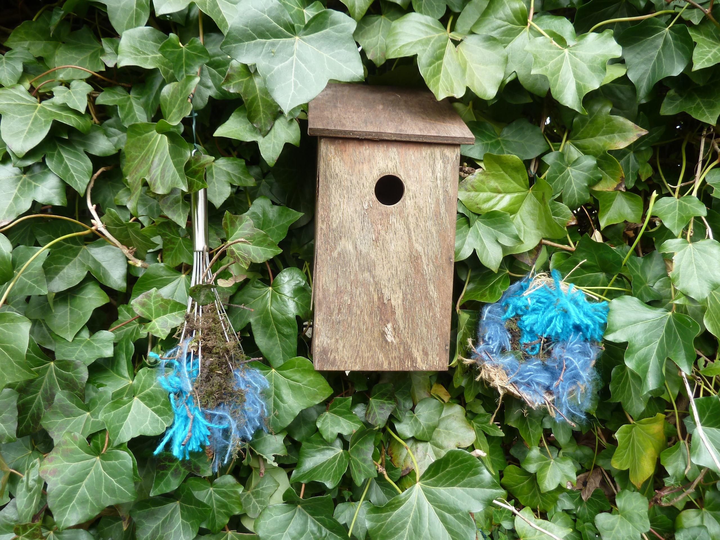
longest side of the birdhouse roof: 15 cm
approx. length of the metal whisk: 29 cm
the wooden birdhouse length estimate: 26 cm
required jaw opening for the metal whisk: 9 cm
